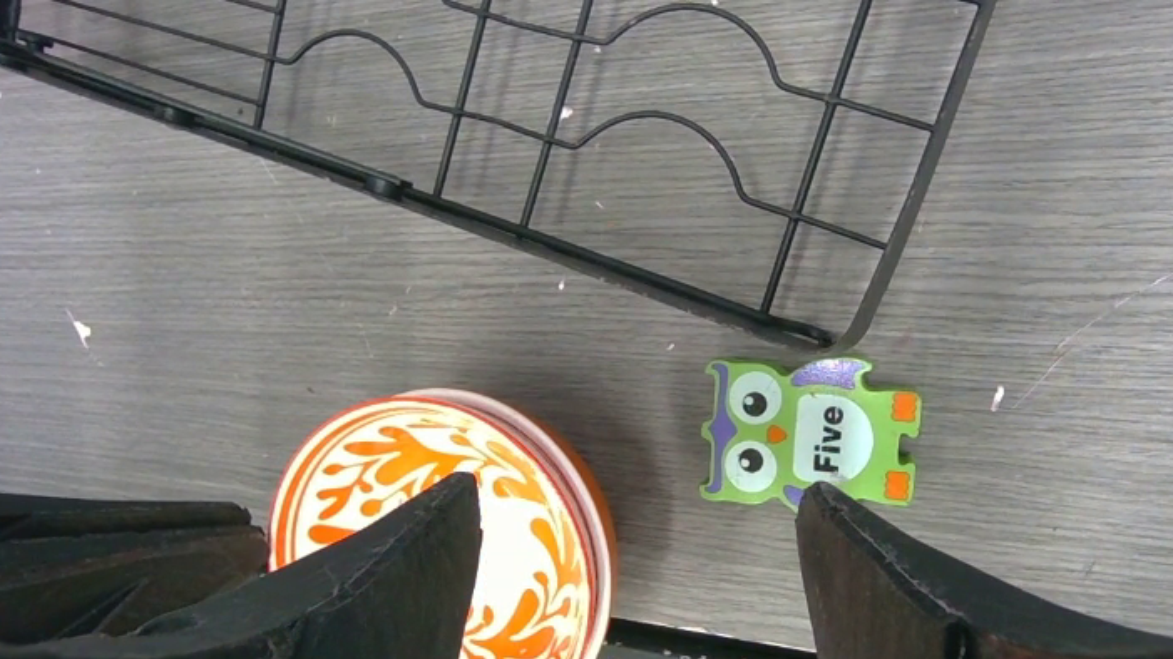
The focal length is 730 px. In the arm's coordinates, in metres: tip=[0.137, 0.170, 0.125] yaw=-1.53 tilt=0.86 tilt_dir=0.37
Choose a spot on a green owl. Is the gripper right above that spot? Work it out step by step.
Green owl: pixel (800, 427)
Where the gripper would land: (745, 443)
Gap right in the picture: about 0.018 m
Gap up in the picture: about 0.006 m
Picture right, in the arm's axes = (cos(yaw), sin(yaw)) = (cos(-1.53), sin(-1.53)) = (0.041, -0.999)
Picture up, in the arm's axes = (-sin(yaw), cos(yaw)) = (0.999, 0.041)
Move = gap right * picture right + gap up * picture up = 0.018 * (0.041, -0.999) + 0.006 * (0.999, 0.041) = (0.007, -0.018) m
New position = tip + move = (0.137, 0.170) + (0.007, -0.018) = (0.144, 0.152) m
Distance to move = sqrt(0.007^2 + (-0.018)^2) = 0.019 m
Lined up (within 0.02 m)? 0.019 < 0.02, so yes
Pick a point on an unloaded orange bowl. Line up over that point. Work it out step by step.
Unloaded orange bowl: pixel (422, 435)
Where the gripper would land: (745, 443)
Gap right in the picture: about -0.100 m
Gap up in the picture: about 0.003 m
Picture right, in the arm's axes = (cos(yaw), sin(yaw)) = (cos(-1.53), sin(-1.53)) = (0.041, -0.999)
Picture up, in the arm's axes = (-sin(yaw), cos(yaw)) = (0.999, 0.041)
Move = gap right * picture right + gap up * picture up = -0.100 * (0.041, -0.999) + 0.003 * (0.999, 0.041) = (-0.001, 0.100) m
New position = tip + move = (0.137, 0.170) + (-0.001, 0.100) = (0.136, 0.270) m
Distance to move = sqrt((-0.001)^2 + 0.100^2) = 0.100 m
Lined up to begin with (within 0.02 m)? 0.100 >= 0.02, so no
